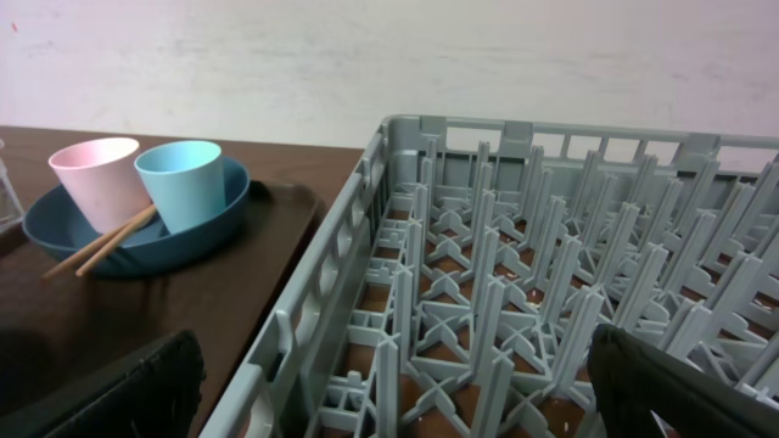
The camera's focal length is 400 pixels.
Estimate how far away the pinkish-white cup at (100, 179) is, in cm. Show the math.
True span ≈ 7.0 cm
Edge pixels: (73, 198), (135, 157)
Span in the image = √((135 - 73)² + (198 - 157)²) = 74 px
Distance from the camera = focal length × true span / span in the image = 400 × 7.0 / 74 = 37.8 cm
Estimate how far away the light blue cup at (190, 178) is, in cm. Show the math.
True span ≈ 7.0 cm
Edge pixels: (152, 198), (222, 163)
Span in the image = √((222 - 152)² + (198 - 163)²) = 78 px
Distance from the camera = focal length × true span / span in the image = 400 × 7.0 / 78 = 35.9 cm
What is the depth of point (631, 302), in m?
0.28
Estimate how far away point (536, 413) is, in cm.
22.8
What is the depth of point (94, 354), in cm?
28.6
